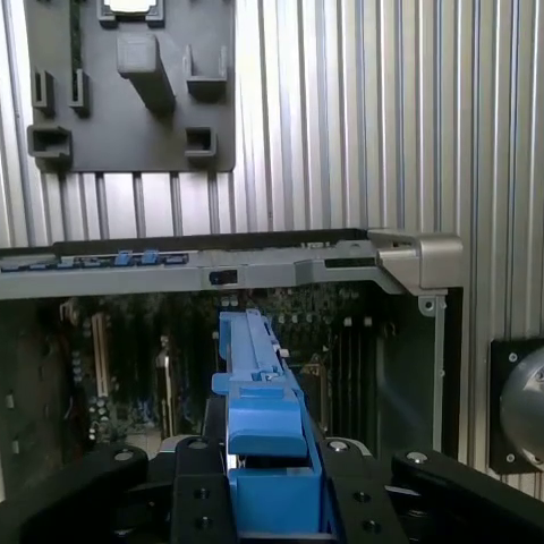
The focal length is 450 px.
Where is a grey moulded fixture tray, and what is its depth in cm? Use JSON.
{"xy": [134, 110], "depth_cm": 45.0}
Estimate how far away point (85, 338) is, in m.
0.470
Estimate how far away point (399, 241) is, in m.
0.346
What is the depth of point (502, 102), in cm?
46.2
